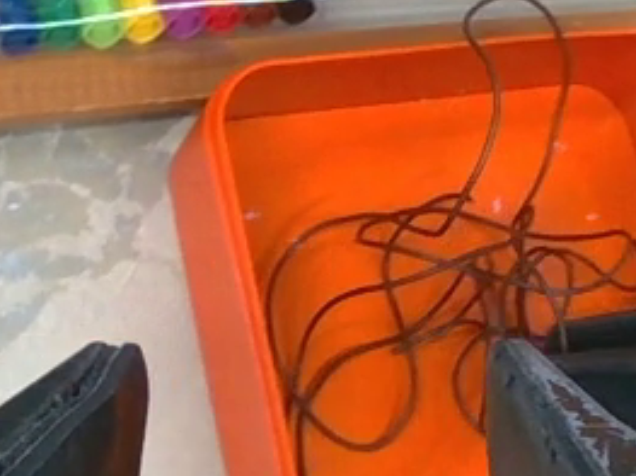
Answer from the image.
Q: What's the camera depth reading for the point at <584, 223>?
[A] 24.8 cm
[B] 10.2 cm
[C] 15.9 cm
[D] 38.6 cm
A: D
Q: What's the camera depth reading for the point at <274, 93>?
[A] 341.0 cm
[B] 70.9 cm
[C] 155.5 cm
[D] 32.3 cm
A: D
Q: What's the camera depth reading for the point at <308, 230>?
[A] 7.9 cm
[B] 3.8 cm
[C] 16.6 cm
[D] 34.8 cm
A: D
